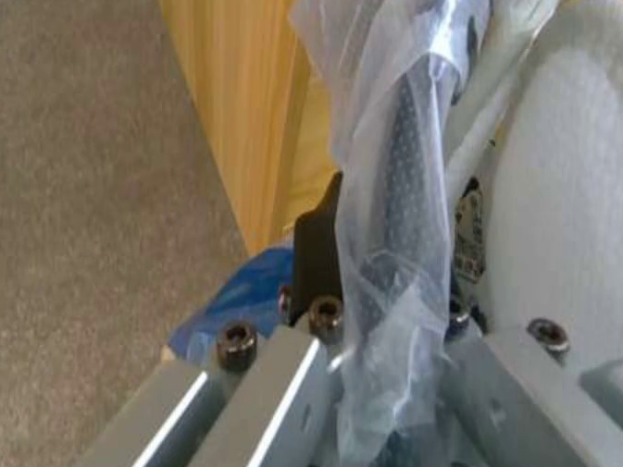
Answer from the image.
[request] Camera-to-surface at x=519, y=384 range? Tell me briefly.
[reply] 80 mm from the camera.
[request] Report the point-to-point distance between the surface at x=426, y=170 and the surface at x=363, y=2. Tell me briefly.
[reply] roughly 48 mm
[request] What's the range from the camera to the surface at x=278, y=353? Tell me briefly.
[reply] Depth: 88 mm.
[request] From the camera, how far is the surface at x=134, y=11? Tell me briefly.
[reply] About 628 mm.
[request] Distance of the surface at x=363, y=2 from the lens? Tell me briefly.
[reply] The surface at x=363, y=2 sits about 133 mm away.
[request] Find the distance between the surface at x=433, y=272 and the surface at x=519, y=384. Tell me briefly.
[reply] Roughly 32 mm.
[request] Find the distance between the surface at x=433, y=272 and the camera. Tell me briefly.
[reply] It's 108 mm away.
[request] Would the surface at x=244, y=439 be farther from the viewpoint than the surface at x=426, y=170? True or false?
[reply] false
